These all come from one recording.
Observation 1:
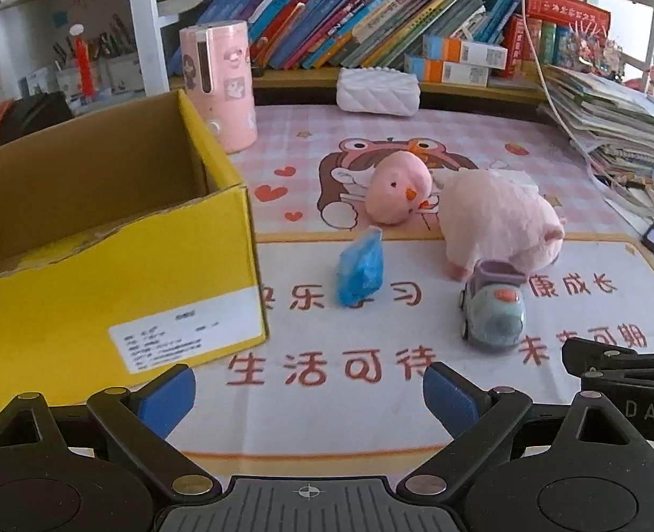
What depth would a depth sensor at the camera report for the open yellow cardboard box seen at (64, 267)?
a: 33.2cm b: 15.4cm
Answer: b
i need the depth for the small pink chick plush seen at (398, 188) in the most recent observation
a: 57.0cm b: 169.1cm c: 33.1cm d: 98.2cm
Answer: c
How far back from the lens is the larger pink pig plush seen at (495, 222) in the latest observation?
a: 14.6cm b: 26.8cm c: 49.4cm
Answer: b
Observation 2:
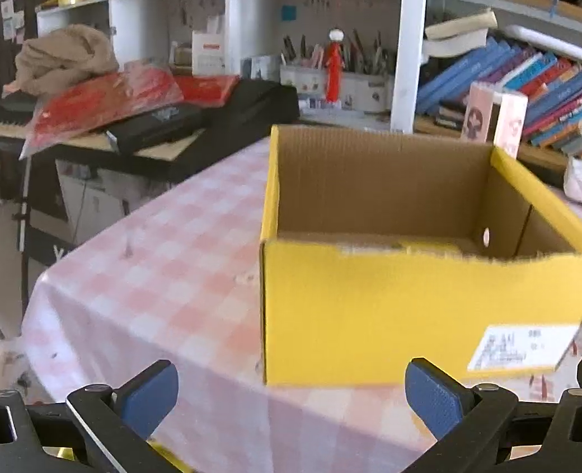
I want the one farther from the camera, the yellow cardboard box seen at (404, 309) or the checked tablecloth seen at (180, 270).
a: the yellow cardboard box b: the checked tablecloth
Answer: b
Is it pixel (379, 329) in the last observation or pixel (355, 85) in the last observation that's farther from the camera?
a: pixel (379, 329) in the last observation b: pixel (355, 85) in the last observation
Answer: b
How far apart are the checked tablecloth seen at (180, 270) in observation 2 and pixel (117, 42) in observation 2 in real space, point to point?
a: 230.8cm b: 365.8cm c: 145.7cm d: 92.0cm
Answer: d
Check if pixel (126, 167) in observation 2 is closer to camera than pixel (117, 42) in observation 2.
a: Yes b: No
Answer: a
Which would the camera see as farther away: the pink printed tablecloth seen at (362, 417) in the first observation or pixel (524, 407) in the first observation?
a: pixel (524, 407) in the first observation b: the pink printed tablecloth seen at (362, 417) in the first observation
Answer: b
